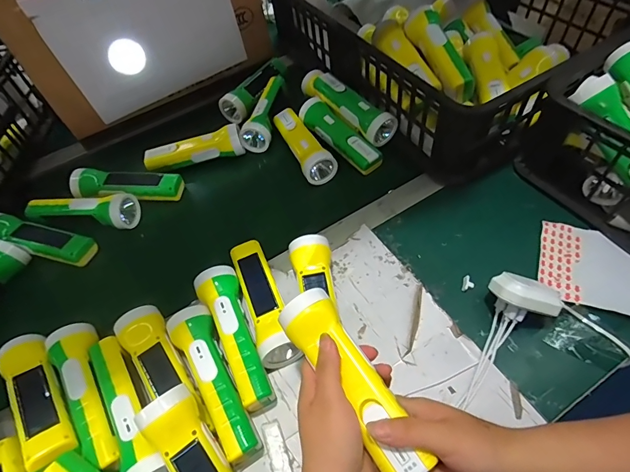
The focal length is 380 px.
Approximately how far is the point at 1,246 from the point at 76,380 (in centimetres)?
26.1

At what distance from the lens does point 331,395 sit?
0.948 feet

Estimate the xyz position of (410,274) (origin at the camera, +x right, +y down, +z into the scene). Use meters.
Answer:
(0.122, 0.049, 0.483)

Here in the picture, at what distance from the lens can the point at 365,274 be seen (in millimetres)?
494

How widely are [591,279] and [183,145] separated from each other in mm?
620

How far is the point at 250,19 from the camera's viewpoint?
0.69 m

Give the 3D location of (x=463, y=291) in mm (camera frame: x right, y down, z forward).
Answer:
(183, 68, 465)

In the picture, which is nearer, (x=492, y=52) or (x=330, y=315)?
(x=330, y=315)

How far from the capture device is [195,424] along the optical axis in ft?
1.16

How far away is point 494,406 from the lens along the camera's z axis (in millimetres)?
394

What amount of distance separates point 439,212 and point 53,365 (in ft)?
1.73

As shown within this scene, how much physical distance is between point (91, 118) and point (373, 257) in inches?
21.40

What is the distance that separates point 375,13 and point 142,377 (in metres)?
0.80

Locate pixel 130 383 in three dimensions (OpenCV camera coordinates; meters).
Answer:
(-0.199, 0.159, 0.405)

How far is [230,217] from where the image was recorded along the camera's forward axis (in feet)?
2.27

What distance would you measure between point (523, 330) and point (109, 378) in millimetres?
462

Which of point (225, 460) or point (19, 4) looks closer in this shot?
point (225, 460)

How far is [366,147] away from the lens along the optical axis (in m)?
0.59

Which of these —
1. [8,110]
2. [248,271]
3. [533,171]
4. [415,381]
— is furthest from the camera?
[8,110]

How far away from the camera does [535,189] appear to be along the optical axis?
0.54m

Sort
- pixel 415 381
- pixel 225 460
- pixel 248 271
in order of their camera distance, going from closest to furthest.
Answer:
1. pixel 225 460
2. pixel 415 381
3. pixel 248 271

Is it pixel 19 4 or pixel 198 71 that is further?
pixel 198 71

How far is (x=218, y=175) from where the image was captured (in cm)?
67.7
